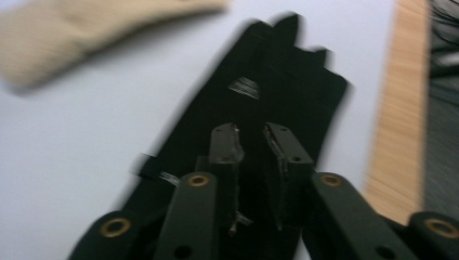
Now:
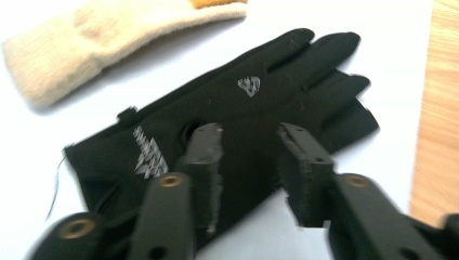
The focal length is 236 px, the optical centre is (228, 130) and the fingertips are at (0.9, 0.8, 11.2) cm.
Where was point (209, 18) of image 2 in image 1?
[190, 9]
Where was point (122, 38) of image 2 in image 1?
[103, 24]
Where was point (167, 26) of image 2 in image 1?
[149, 14]
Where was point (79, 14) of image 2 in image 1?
out of view
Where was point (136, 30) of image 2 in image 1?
[118, 17]
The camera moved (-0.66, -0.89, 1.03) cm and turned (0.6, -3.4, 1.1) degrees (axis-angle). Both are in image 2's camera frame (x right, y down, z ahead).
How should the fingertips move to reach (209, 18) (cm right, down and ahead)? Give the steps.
In image 1: (190, 9)
Lens distortion: small
With the camera's turn undone = (190, 9) rotated by (-0.6, 3.4, -1.1) degrees = (202, 14)
Shift in x = 202 − 209 = -7 px, too small to triangulate
Depth ≈ 19.0 cm
Right of the camera = (x − centre x) × depth ÷ focal length = (209 − 228) × 19.0 ÷ 236 = -1.5 cm
Down from the camera = (y − centre y) × depth ÷ focal length = (18 − 130) × 19.0 ÷ 236 = -9.0 cm
From the fingertips = (right, down, depth) − fingertips = (-1.5, -9.0, 19.0) − (0.9, 0.8, 11.2) = (-2.4, -9.8, 7.8) cm
Between the fingers? no
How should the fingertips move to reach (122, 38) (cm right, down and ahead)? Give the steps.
In image 1: (103, 24)
Lens distortion: small
With the camera's turn undone = (103, 24) rotated by (-0.6, 3.4, -1.1) degrees = (119, 32)
Shift in y = 32 − 38 = -6 px, too small to triangulate
Depth ≈ 16.6 cm
Right of the camera = (x − centre x) × depth ÷ focal length = (122 − 228) × 16.6 ÷ 236 = -7.5 cm
Down from the camera = (y − centre y) × depth ÷ focal length = (38 − 130) × 16.6 ÷ 236 = -6.5 cm
From the fingertips = (right, down, depth) − fingertips = (-7.5, -6.5, 16.6) − (0.9, 0.8, 11.2) = (-8.4, -7.3, 5.4) cm
Between the fingers? no
